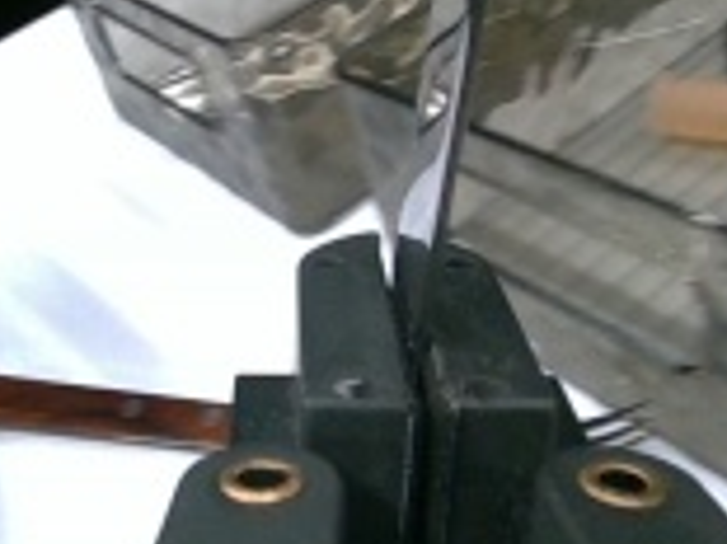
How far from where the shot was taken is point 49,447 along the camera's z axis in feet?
0.978

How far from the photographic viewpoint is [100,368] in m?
0.318

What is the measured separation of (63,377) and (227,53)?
0.376 ft

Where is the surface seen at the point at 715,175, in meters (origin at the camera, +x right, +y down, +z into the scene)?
(0.106, -0.029, 0.318)

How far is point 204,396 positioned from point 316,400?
0.227 m

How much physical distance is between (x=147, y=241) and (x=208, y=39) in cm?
9.1

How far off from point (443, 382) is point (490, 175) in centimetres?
16.4

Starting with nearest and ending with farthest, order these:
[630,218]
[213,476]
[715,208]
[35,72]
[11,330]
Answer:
[213,476] → [630,218] → [715,208] → [11,330] → [35,72]

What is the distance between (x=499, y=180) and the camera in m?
0.236

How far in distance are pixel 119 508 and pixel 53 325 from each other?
0.089 metres

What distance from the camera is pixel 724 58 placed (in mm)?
363

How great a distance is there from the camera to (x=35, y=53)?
512 mm

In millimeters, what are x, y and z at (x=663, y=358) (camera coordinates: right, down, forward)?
(65, 19, 230)

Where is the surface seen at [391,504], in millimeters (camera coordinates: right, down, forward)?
(2, 18, 78)

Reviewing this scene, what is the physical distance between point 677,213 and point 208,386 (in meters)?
0.155

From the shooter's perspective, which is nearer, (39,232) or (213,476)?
(213,476)

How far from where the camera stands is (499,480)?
78mm

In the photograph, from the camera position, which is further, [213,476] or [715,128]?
[715,128]

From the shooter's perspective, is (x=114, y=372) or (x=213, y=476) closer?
(x=213, y=476)

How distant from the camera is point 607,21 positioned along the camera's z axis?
34.6 centimetres

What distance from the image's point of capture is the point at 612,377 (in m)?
0.252

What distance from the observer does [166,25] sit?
1.055 ft

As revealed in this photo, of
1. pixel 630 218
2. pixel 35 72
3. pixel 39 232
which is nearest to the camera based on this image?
pixel 630 218
